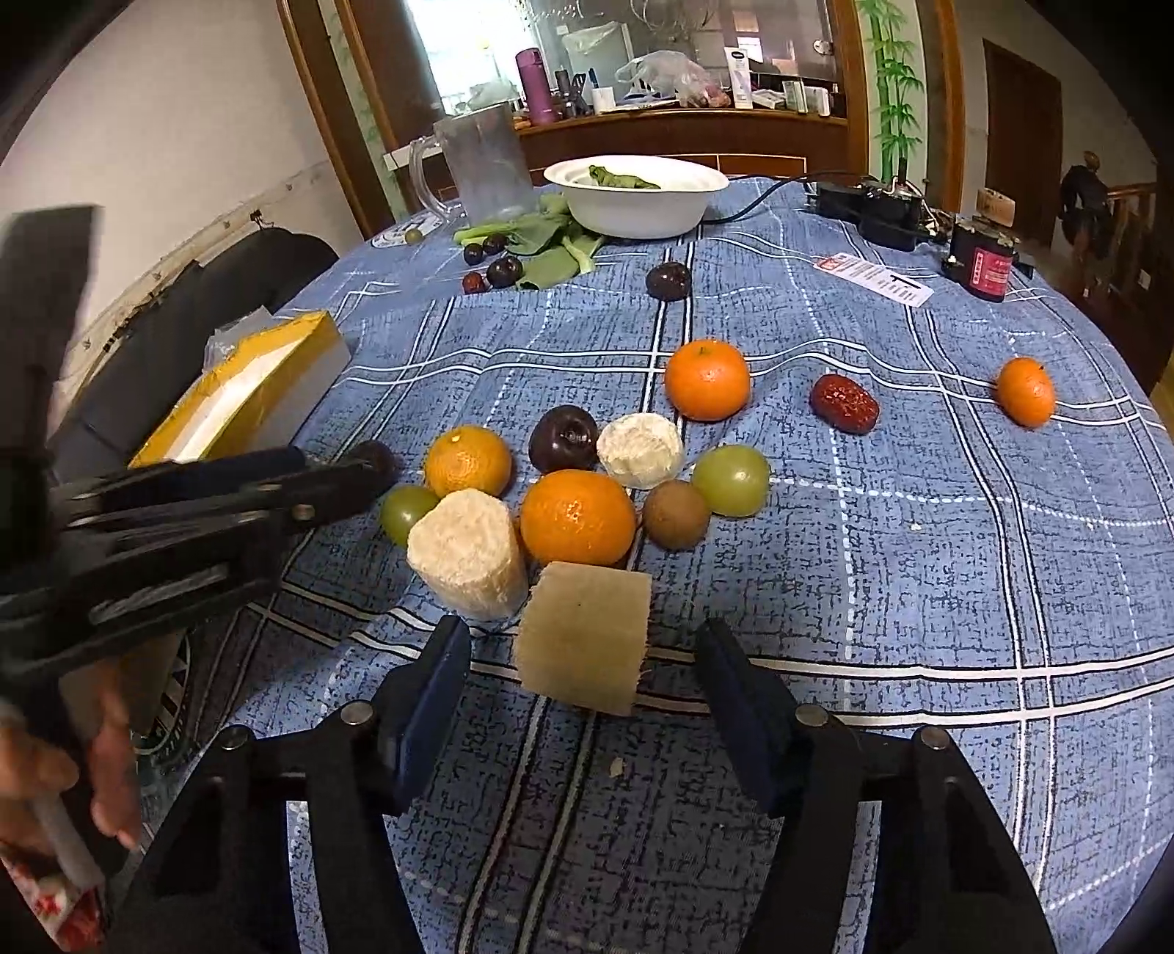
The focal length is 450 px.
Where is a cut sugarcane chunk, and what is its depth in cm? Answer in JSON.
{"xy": [582, 635], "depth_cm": 9.9}
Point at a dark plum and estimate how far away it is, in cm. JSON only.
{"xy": [563, 439], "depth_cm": 16.1}
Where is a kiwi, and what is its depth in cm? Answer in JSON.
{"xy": [676, 514], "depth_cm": 13.2}
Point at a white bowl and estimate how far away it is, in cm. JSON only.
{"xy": [635, 193], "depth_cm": 26.0}
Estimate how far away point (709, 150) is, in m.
0.73
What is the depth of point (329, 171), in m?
1.15
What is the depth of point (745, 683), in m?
0.08
